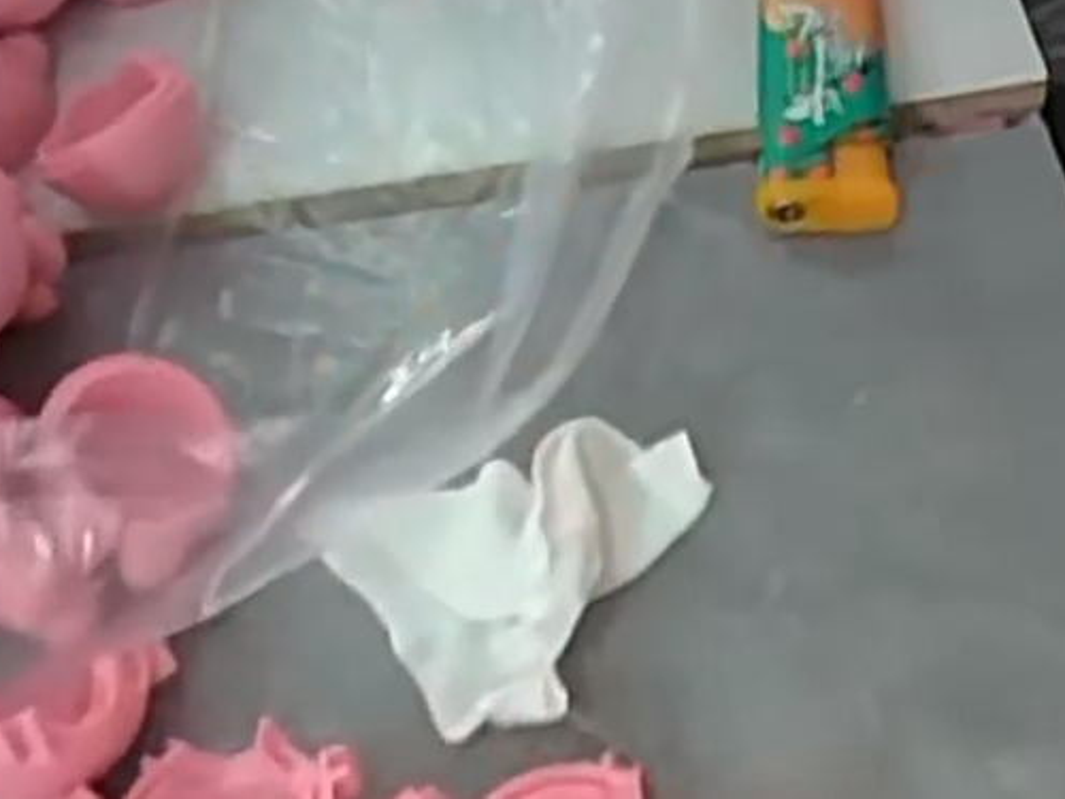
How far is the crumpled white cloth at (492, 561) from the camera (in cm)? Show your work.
Edges: (334, 574), (687, 433)
Physical size ≈ 5.5 cm
Size in pixels = sqrt((687 - 334)^2 + (574 - 433)^2) = 380 px
Focal length ≈ 1650 px
Depth = focal length * physical size / size in pixels = 1650 * 5.5 / 380 = 23.9 cm
